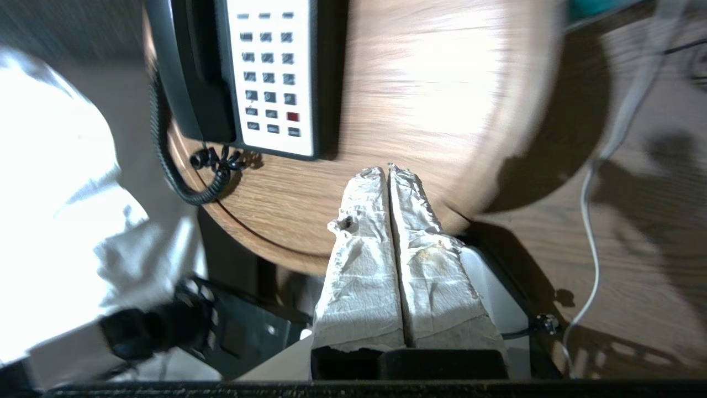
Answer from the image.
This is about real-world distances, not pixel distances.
| Distance (the spot at (253, 85), the spot at (102, 310)) | 25.0 in |
| distance from camera to the spot at (446, 75) | 9.5 in |
| depth reading for the spot at (253, 85) | 11.7 in |
